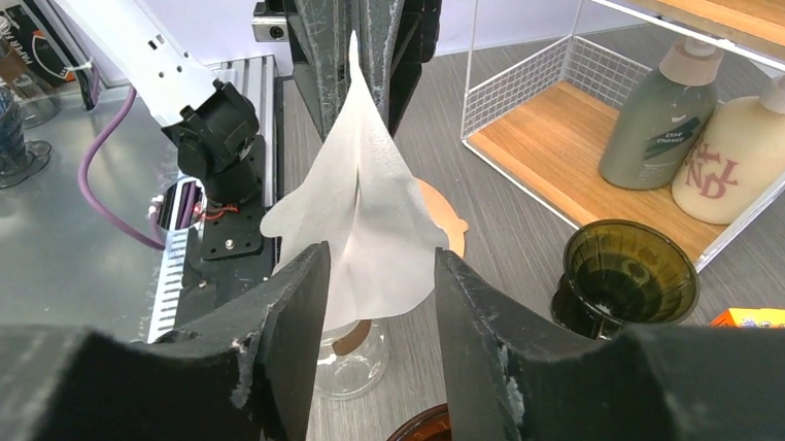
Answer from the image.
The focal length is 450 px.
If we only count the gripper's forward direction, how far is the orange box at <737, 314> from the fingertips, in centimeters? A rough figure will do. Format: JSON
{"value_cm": 9}
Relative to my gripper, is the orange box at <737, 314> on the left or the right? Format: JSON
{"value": "right"}
